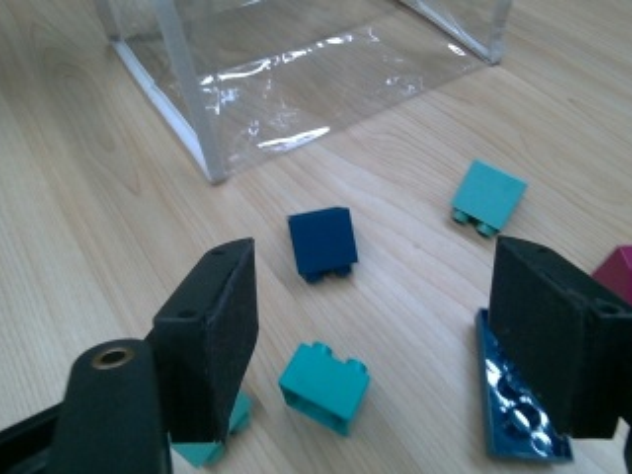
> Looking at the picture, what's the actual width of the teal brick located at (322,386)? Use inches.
About 1.2 in, judging by the image.
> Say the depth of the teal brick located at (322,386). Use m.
The teal brick located at (322,386) sits about 0.165 m away.
